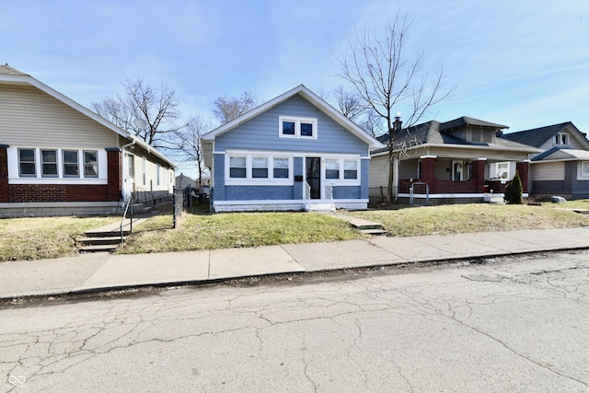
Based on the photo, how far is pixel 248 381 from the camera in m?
2.55

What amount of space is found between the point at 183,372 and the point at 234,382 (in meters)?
0.51

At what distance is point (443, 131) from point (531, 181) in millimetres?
10486

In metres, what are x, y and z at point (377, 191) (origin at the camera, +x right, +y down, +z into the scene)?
(5.87, -0.32, 20.91)

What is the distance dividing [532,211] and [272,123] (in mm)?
12183

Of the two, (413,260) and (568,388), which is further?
(413,260)

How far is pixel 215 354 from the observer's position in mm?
2982

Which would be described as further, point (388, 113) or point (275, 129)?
point (388, 113)

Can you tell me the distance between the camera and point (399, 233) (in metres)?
9.41

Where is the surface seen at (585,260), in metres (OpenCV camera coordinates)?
(6.68, 1.48, 6.80)

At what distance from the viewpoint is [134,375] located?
2664mm

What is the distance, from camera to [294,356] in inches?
115

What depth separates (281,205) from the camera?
1425 cm

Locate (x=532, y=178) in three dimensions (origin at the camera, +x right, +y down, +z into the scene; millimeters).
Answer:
(19499, -1509, 24312)

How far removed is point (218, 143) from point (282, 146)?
2971 millimetres

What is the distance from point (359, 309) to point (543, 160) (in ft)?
86.8

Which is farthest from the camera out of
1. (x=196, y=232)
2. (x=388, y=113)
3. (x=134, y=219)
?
(x=388, y=113)

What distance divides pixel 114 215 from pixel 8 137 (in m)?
5.07

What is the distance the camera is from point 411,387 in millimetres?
2430

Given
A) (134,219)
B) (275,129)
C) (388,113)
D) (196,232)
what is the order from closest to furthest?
(196,232), (134,219), (275,129), (388,113)

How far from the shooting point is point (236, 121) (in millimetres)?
13070

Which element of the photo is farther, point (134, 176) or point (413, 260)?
point (134, 176)

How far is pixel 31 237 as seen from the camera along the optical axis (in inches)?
297
